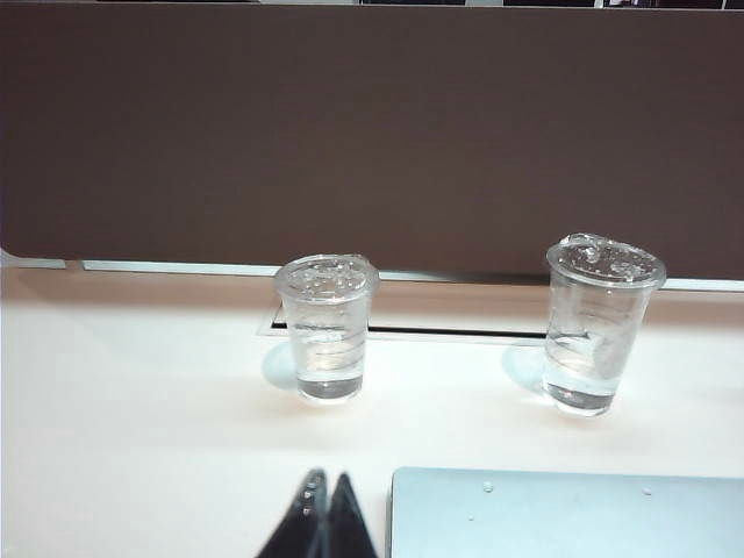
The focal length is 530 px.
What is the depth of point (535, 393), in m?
0.521
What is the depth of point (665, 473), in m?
0.431
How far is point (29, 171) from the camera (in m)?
0.688
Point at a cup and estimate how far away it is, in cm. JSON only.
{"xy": [606, 279], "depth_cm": 42.5}
